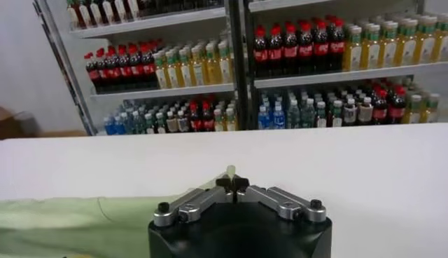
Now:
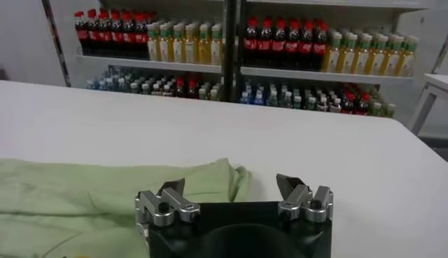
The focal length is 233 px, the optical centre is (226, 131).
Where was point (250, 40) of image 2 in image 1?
[260, 51]
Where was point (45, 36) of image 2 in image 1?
[64, 81]
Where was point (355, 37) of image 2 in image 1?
[378, 27]
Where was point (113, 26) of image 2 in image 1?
[121, 62]
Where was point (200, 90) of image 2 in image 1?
[215, 111]
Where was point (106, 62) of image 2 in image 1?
[119, 97]
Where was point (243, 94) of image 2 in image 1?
[261, 108]
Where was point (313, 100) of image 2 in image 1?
[339, 103]
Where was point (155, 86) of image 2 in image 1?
[169, 114]
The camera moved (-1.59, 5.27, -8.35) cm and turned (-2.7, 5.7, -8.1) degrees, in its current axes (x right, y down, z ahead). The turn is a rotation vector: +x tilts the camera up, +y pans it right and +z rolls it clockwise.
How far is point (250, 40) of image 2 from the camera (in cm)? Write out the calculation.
Same point in image 1: (260, 51)
Lens distortion: small
Corrected for the turn = (260, 51) rotated by (2.7, -5.7, 8.1) degrees = (249, 44)
Shift in y = 44 - 40 = 4 px, too small to triangulate
Estimated depth ≈ 121.9 cm
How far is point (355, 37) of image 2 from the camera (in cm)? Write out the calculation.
Same point in image 1: (378, 27)
Lens distortion: small
Corrected for the turn = (378, 27) rotated by (2.7, -5.7, 8.1) degrees = (362, 40)
Shift in x = 362 - 355 = 7 px, too small to triangulate
Estimated depth ≈ 115.4 cm
